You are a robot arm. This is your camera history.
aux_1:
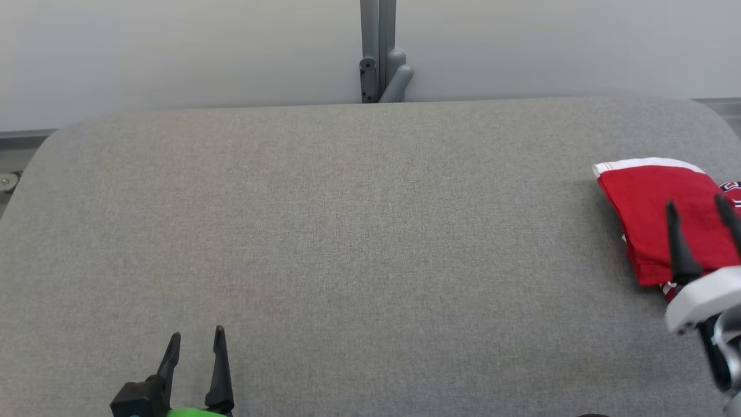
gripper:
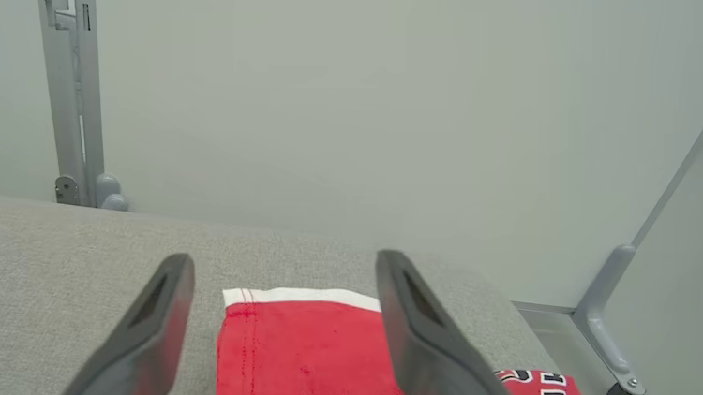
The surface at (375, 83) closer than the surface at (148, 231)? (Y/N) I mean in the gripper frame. N.
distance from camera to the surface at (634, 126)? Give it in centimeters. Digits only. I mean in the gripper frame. 82.4
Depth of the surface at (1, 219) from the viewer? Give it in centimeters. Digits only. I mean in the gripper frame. 37.4
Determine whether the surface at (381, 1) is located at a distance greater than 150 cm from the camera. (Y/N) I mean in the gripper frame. N.
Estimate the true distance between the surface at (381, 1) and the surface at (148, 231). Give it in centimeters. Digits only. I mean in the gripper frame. 45.9
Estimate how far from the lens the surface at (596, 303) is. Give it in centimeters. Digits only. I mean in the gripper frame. 99.2
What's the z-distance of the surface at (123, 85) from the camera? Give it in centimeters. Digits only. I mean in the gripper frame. 66.9
